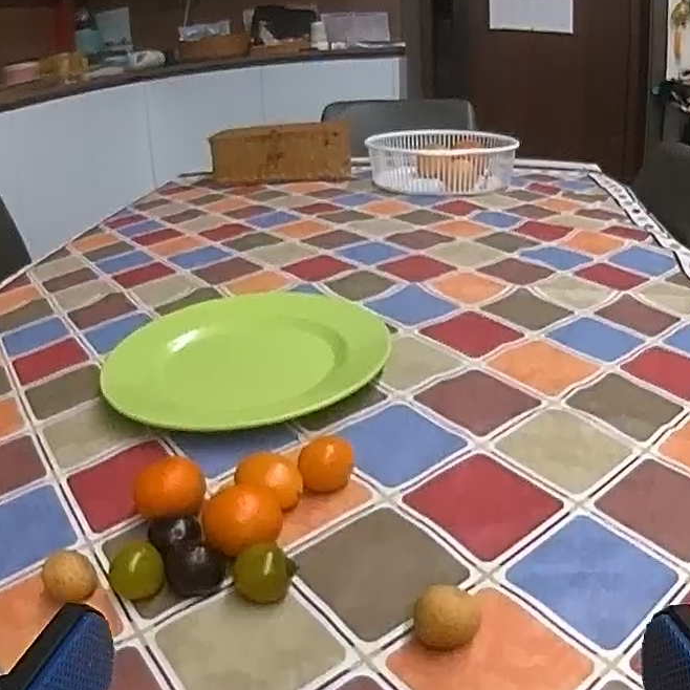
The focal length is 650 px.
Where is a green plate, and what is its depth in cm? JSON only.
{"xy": [242, 362], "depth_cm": 49.2}
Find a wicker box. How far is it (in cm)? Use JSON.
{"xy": [260, 154], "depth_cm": 109.2}
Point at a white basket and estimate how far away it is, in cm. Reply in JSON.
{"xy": [423, 158], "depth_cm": 93.0}
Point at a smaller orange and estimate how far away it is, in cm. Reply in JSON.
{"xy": [172, 486], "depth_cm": 32.5}
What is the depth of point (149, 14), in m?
2.05
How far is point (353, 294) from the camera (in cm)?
61.6
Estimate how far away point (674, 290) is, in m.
0.62
